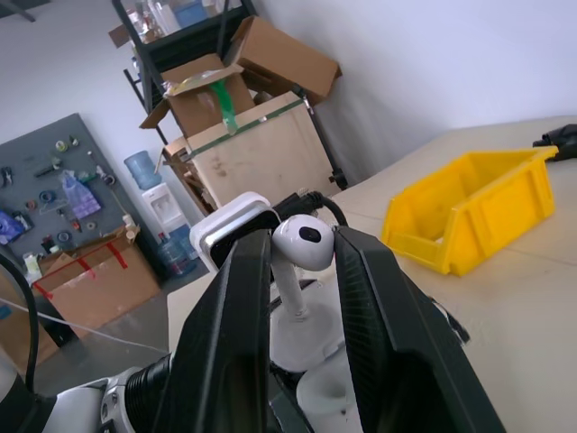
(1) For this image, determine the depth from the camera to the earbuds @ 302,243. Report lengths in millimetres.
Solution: about 99mm
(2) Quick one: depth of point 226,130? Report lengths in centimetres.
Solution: about 102.5cm
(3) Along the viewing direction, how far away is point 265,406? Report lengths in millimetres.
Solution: about 60mm
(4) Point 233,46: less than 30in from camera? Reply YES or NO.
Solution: NO
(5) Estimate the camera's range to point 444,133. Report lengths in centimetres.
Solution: about 90.9cm
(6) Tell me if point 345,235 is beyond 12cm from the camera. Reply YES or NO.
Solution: NO
